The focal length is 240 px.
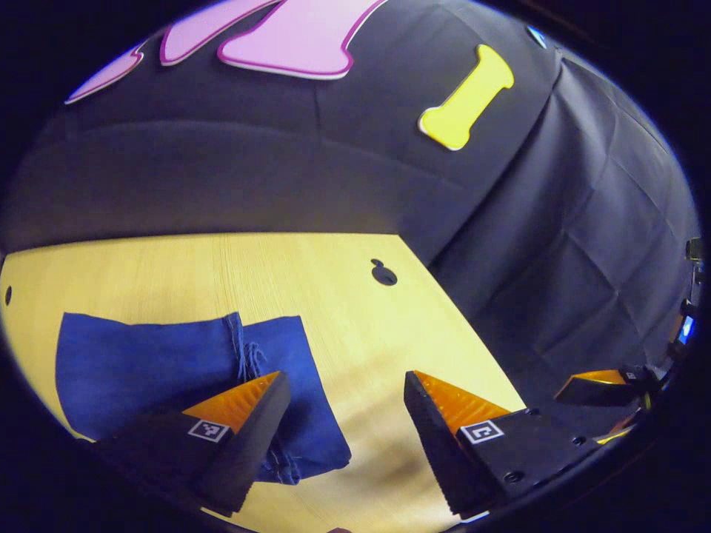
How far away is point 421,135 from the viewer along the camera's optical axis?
0.328 metres

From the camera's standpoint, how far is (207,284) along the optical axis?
29.4cm

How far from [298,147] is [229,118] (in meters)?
0.108

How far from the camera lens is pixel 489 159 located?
1.476 ft

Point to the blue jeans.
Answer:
(172, 366)

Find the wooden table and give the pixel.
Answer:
(290, 280)

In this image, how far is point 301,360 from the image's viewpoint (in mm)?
262

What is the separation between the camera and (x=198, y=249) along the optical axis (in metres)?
0.328

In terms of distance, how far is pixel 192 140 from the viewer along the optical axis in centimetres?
19.2

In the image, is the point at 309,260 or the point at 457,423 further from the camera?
the point at 309,260

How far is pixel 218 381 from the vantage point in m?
0.194

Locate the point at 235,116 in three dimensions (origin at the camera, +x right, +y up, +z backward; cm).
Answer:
(-13.5, 19.6, -19.3)

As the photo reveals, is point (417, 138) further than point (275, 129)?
Yes

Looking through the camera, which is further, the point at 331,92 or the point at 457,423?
the point at 331,92

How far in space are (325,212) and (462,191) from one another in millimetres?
344

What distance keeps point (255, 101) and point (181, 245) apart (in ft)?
0.917

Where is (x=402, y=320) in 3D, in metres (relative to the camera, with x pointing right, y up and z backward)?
(0.083, -0.108, -0.400)

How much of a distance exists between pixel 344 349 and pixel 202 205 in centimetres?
32.1

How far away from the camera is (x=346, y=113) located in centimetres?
24.9
